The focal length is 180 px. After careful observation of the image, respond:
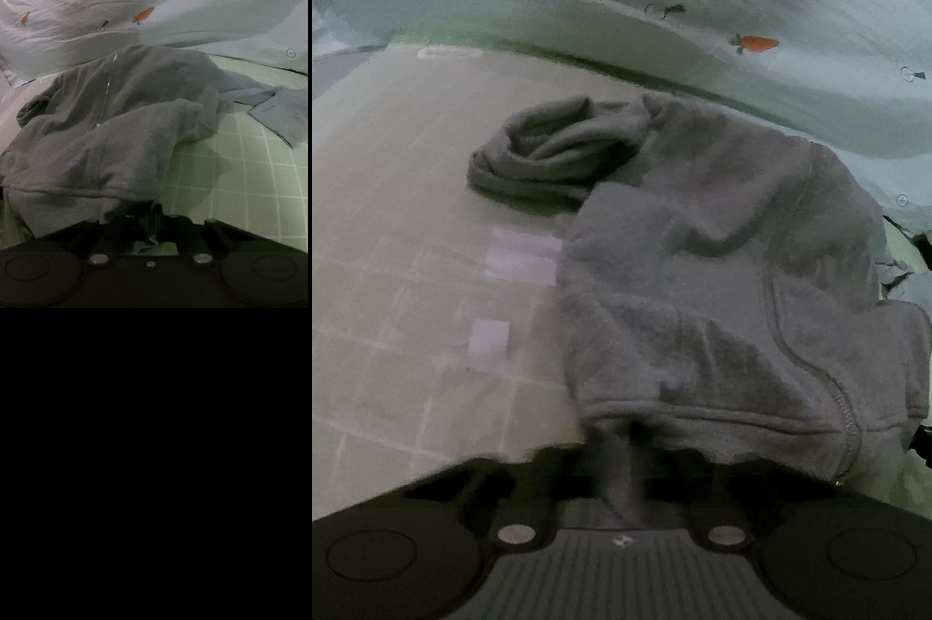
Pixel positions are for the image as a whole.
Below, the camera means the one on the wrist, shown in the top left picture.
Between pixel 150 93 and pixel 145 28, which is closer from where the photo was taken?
pixel 150 93

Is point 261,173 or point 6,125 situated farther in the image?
point 6,125

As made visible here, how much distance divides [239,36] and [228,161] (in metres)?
0.430

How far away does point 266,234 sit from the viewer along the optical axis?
12.8cm

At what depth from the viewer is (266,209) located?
0.146 m

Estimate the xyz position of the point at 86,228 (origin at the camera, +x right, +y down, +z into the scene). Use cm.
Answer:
(-3.3, 3.6, 7.6)

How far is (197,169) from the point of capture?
0.630 ft

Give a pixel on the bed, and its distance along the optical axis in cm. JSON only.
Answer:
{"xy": [267, 189], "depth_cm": 16.0}

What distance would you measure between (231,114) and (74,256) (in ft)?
0.890

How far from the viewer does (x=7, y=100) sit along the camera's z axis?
54.8 cm

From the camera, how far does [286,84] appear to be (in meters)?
0.330

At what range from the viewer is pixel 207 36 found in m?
0.413

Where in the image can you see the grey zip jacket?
(106,132)

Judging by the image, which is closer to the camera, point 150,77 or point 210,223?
point 210,223

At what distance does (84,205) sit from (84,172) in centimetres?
2.9

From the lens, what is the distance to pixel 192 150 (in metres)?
0.212

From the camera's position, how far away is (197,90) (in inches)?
9.98

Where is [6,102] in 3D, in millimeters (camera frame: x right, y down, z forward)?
(-639, -236, 541)

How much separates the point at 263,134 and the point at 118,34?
1.579 ft
